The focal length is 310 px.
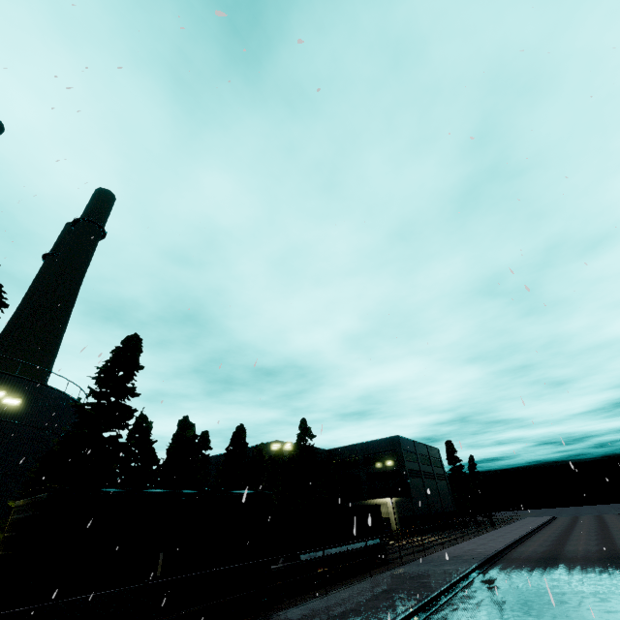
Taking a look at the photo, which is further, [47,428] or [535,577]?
[47,428]

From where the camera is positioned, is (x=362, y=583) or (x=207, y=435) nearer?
(x=362, y=583)

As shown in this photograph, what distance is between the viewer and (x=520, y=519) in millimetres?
69438

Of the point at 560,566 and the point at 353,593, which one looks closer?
the point at 353,593

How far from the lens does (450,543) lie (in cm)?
3466

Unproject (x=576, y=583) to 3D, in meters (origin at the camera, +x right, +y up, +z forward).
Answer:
(13.86, -14.21, 16.09)

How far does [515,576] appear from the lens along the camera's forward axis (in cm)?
1861

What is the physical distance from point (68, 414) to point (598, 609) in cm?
3494

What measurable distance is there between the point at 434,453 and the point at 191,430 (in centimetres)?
5535

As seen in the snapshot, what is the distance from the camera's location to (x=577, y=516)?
64375 millimetres

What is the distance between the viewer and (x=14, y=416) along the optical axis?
21766 mm

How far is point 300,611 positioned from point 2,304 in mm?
24365

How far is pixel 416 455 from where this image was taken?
203 feet

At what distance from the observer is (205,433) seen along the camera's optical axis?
183 feet

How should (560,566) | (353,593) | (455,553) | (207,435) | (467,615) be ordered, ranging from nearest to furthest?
1. (467,615)
2. (353,593)
3. (560,566)
4. (455,553)
5. (207,435)

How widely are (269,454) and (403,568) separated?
34.9m

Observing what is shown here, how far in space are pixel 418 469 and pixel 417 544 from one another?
27668 millimetres

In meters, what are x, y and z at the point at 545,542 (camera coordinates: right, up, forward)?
(23.90, -23.60, 31.41)

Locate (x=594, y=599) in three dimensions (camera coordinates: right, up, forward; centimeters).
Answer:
(1239, -1260, 1351)

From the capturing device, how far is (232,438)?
146ft

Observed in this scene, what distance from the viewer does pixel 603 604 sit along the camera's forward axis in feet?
42.1

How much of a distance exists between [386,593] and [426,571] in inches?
270

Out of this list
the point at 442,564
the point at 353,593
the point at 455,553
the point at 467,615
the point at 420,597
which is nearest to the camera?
the point at 467,615
